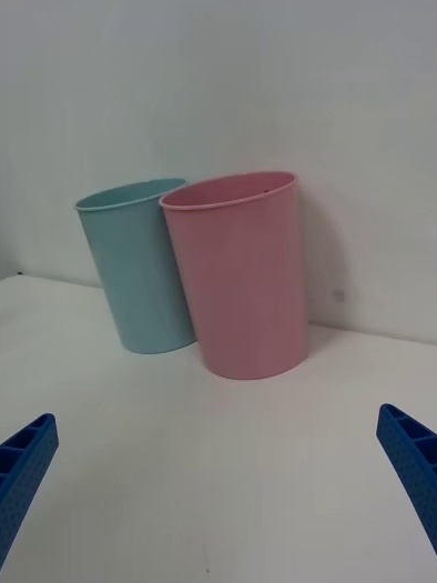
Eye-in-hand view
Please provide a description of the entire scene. Two tapered bins, one light teal on the left and one pink on the right, stand close together on a white surface in front of a plain white wall. The blue jaws of a gripper are visible at the left and right edges of the view, with nothing held between them.
How far off is the surface at <179, 141> from whoever took this picture? 64.3 cm
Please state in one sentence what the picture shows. The picture shows a pink bin and a light teal bin standing side by side on a white surface against a white wall.
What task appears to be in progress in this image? The gripper appears to be facing two empty-handed bins with its jaws open, but the specific task is not clear.
